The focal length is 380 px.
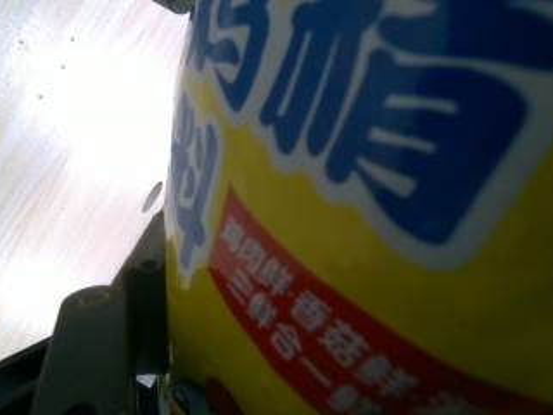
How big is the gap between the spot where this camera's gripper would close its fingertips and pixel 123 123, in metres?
0.254

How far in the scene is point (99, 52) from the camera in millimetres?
226

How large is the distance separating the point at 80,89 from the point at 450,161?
0.242 m

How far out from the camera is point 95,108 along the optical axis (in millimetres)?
257

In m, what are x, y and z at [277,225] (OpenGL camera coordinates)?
(0.000, -0.003, -0.054)

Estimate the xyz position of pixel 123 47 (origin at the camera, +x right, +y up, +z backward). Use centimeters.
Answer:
(-10.7, 11.2, -25.2)

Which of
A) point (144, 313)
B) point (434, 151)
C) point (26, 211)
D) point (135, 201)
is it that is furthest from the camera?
point (135, 201)

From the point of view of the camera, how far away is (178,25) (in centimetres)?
31.7

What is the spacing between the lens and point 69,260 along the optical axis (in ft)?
1.171

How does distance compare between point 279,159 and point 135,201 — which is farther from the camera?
point 135,201

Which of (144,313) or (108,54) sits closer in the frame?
(144,313)

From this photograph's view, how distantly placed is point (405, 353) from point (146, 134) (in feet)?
1.232

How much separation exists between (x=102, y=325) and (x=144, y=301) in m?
0.015

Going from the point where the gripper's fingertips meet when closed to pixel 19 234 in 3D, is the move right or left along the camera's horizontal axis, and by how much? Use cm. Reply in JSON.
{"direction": "left", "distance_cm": 17.5}

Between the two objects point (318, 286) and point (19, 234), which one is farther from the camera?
point (19, 234)

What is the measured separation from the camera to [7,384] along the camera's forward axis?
0.229ft

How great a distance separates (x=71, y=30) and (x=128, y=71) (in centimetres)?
8.6

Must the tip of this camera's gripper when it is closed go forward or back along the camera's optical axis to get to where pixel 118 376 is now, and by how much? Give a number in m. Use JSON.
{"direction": "back", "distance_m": 0.053}

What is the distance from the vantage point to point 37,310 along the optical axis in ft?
1.125

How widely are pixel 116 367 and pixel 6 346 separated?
0.353 m

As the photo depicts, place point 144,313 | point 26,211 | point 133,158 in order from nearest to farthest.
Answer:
1. point 144,313
2. point 26,211
3. point 133,158

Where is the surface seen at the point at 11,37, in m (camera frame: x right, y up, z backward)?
(-0.117, 0.075, -0.154)

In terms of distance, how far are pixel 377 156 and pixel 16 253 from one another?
0.945 feet

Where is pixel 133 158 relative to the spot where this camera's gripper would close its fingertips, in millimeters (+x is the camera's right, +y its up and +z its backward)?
(-148, 60, -269)

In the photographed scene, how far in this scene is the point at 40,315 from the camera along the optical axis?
1.170 ft

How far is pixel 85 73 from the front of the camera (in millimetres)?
222

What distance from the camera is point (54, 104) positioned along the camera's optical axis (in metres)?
0.207
